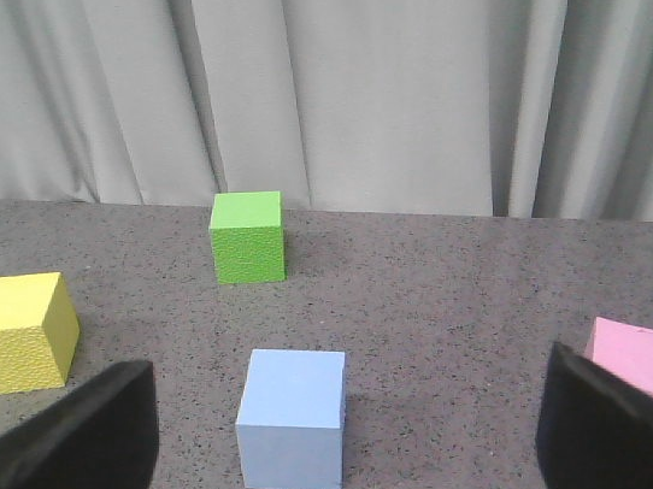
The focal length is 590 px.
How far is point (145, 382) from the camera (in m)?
0.098
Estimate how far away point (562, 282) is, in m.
0.540
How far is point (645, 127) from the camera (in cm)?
61.9
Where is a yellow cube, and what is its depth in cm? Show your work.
Position in the image: (17, 318)
Edge pixels: (12, 276), (24, 391)
Apparent size = √((24 − 12)² + (391 − 276)²) = 116 px
Physical size ≈ 8.5 cm
Depth = focal length × physical size ÷ apparent size = 590 × 8.5 ÷ 116 = 43.2 cm
